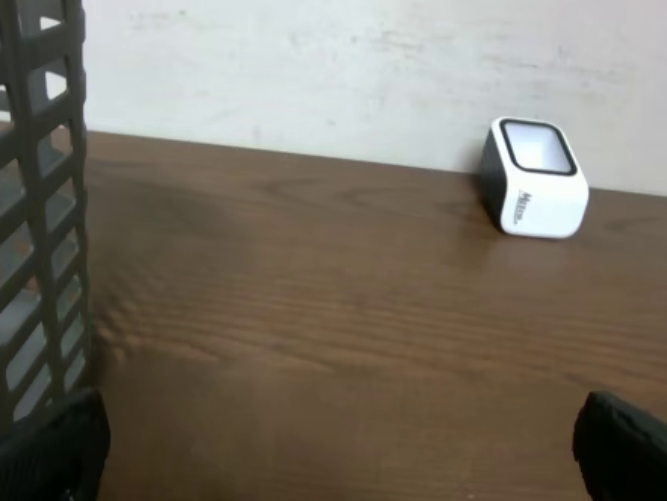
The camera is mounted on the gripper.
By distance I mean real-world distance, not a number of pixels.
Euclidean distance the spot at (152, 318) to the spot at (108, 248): 9.8 centimetres
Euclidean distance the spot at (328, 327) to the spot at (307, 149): 31.4 centimetres
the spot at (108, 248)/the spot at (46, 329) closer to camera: the spot at (46, 329)
